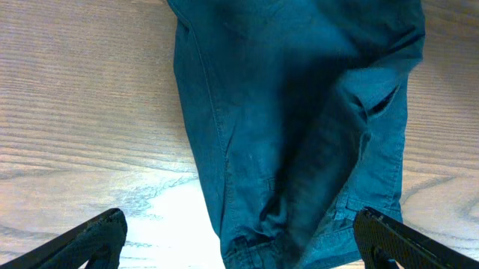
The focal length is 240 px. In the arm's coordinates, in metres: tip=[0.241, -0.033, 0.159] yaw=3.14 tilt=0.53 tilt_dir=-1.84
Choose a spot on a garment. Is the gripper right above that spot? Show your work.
Garment: pixel (293, 67)
Spot straight below the gripper: (216, 174)
Gap right in the image ~ 0.087 m
Gap up in the image ~ 0.122 m
Image right, in the arm's axes = (cos(yaw), sin(yaw)) = (cos(3.14), sin(3.14)) = (-1.000, 0.002)
Image up, in the arm's axes = (-sin(yaw), cos(yaw)) = (-0.002, -1.000)
Move = gap right * image right + gap up * image up = 0.087 * (-1.000, 0.002) + 0.122 * (-0.002, -1.000) = (-0.087, -0.122) m
New position = tip + move = (0.241, -0.033) + (-0.087, -0.122) = (0.154, -0.155) m
Distance to move = sqrt((-0.087)**2 + (-0.122)**2) = 0.150 m
Lined up (within 0.02 m)? 0.150 >= 0.02, so no
